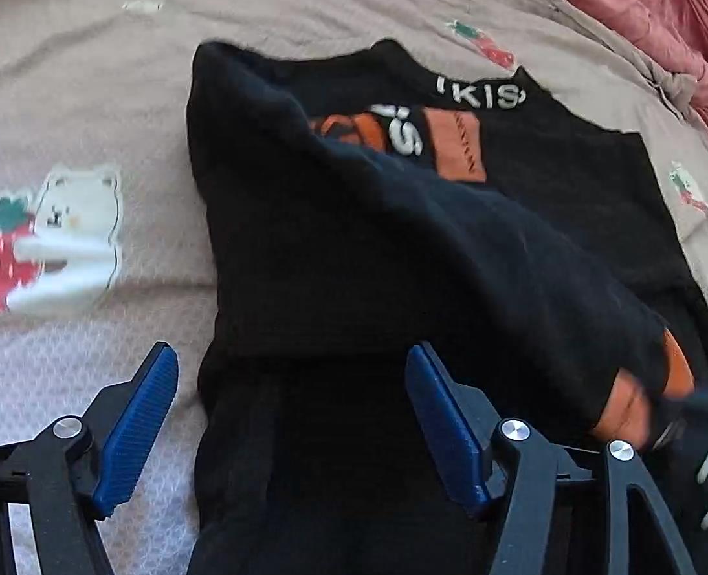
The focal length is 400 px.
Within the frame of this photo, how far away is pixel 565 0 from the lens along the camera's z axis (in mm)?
428

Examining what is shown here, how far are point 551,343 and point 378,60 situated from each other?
20.8 cm

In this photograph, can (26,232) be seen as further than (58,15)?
No

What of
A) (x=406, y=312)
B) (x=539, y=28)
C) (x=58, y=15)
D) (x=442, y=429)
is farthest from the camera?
(x=539, y=28)

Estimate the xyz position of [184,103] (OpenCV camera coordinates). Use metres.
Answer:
(-0.093, -0.104, 0.192)

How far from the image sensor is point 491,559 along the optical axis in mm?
48

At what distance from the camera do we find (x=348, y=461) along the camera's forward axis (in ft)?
0.430

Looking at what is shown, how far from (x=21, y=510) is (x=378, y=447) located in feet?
0.445

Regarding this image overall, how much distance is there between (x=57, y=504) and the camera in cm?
4.5

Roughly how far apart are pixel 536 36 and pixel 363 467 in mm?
482

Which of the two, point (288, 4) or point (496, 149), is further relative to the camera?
point (288, 4)

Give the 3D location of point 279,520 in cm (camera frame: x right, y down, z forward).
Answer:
(-2.2, 8.0, 11.7)

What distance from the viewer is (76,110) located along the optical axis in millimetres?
169

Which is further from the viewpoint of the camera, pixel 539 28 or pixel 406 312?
pixel 539 28

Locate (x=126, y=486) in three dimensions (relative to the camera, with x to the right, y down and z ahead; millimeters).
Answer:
(-45, 43, 65)

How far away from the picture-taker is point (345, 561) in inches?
4.47

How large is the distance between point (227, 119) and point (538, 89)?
28.5cm

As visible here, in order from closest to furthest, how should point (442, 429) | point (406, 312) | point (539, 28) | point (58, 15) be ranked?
point (442, 429), point (406, 312), point (58, 15), point (539, 28)

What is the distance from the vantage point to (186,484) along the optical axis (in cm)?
11.8

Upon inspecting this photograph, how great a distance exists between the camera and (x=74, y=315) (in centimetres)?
13.0

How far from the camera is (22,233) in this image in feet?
0.441

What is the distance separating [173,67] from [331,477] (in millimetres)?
240

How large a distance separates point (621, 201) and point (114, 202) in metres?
0.342
